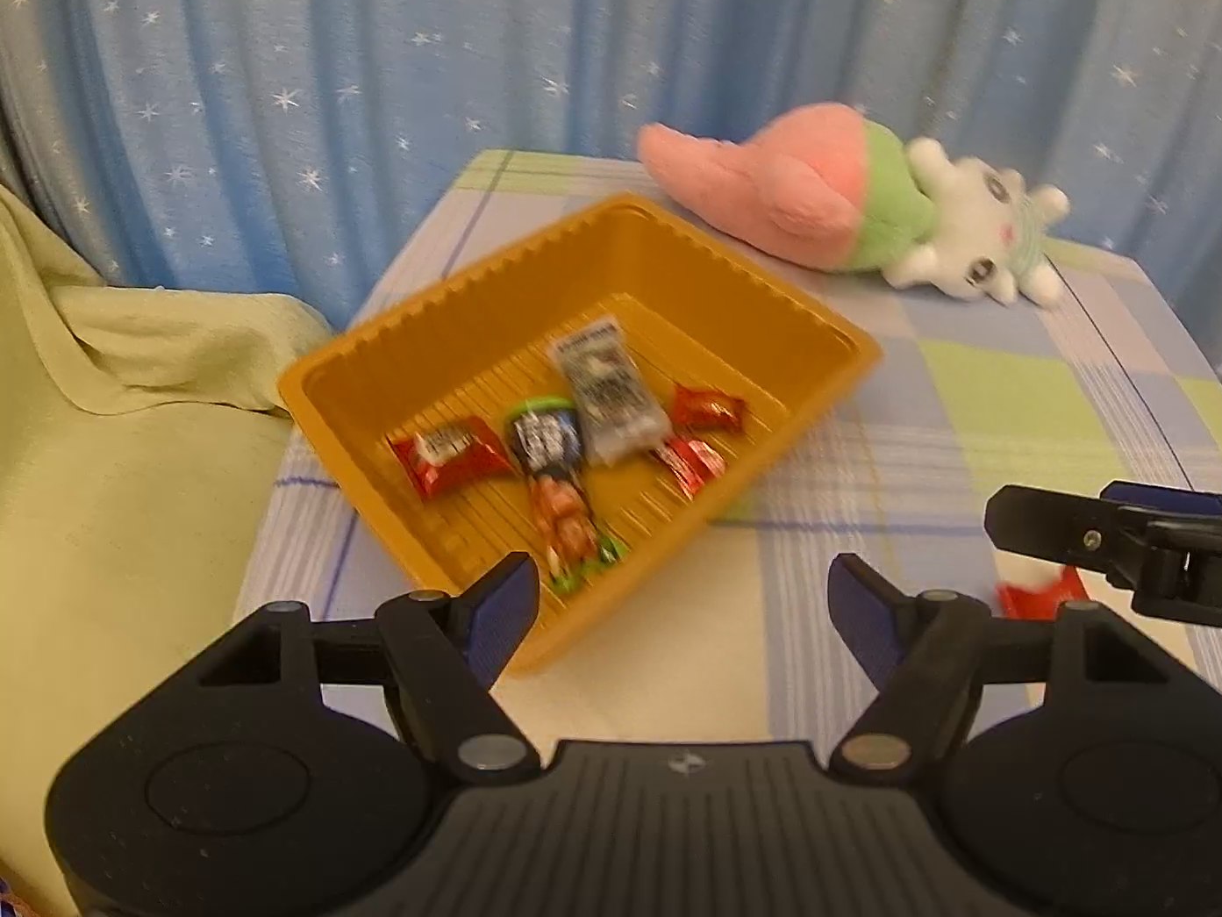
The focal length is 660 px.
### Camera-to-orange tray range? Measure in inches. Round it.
17

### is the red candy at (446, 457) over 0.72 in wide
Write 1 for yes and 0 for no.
1

